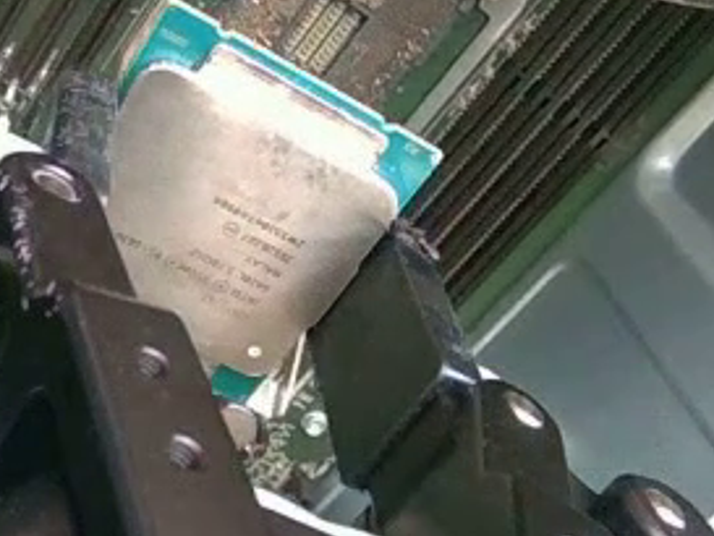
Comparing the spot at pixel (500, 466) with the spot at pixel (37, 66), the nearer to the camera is the spot at pixel (500, 466).
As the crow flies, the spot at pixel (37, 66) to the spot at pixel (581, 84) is 14.0 cm.
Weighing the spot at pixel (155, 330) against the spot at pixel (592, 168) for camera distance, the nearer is the spot at pixel (155, 330).
